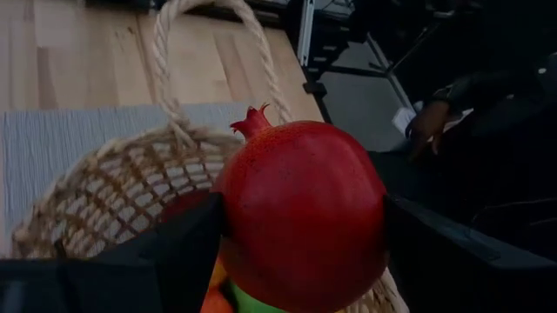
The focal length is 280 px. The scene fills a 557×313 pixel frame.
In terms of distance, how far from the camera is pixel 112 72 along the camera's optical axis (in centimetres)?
43.6

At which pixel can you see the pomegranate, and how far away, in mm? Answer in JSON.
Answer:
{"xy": [299, 213], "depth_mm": 92}

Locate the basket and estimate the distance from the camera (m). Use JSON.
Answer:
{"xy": [104, 188], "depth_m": 0.262}

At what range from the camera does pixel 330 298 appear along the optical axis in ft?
0.309

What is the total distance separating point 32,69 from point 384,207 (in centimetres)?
49.3

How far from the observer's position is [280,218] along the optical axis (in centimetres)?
9.2

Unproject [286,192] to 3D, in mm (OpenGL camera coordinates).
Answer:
(2, -11, -93)

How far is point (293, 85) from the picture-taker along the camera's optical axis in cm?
62.1

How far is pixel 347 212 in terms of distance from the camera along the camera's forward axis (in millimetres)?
92

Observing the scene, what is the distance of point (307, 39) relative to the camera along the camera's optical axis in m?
0.673

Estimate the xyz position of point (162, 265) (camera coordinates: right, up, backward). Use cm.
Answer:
(-2.5, -2.3, -6.0)

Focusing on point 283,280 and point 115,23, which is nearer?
point 283,280

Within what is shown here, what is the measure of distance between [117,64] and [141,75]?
0.038 meters

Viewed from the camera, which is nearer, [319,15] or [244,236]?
[244,236]

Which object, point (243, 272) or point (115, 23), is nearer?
point (243, 272)

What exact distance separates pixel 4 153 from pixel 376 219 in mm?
424

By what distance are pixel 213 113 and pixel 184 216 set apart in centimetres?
42.7

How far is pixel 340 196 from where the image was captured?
93 mm

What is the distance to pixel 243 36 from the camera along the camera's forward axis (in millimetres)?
622
